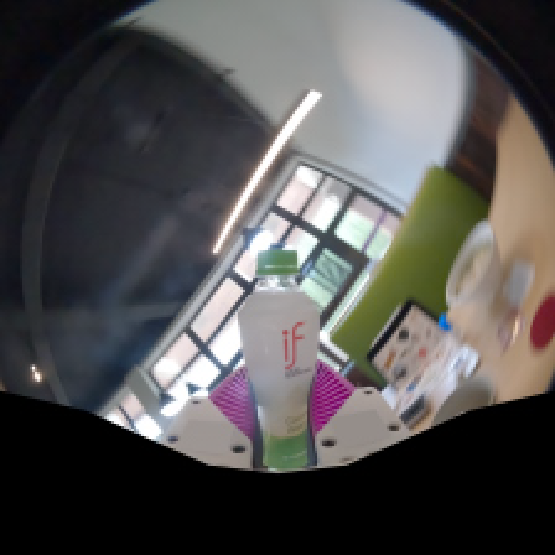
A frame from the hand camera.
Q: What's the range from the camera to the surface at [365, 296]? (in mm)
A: 1159 mm
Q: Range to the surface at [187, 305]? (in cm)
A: 358.8 cm
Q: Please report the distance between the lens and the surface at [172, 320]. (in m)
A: 3.586 m
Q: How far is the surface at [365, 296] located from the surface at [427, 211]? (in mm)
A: 620 mm
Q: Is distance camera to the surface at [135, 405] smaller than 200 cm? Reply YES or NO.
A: NO
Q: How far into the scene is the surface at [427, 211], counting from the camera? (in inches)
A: 38.1 in
